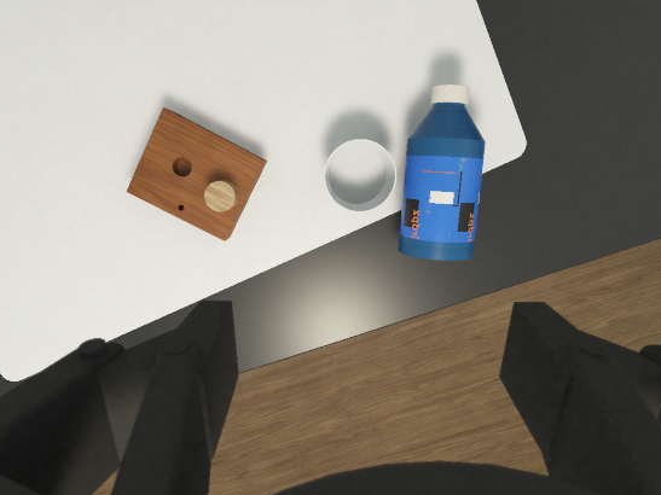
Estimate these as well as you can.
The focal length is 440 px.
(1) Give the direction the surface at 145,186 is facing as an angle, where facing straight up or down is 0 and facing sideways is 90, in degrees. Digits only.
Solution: 0
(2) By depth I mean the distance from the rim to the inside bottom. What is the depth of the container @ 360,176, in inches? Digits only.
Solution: 1.5
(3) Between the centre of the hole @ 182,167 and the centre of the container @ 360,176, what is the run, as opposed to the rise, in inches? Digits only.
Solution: 6.1
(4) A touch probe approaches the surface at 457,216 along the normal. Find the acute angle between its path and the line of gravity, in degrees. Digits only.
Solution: 14
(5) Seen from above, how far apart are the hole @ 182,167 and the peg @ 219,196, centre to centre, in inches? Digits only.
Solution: 1.7
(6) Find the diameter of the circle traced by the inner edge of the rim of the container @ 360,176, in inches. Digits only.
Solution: 2.3
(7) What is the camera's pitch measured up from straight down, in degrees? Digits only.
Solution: 11
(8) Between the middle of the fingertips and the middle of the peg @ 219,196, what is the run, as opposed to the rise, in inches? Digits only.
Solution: 4.0
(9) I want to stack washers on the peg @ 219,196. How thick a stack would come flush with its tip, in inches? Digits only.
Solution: 0.6
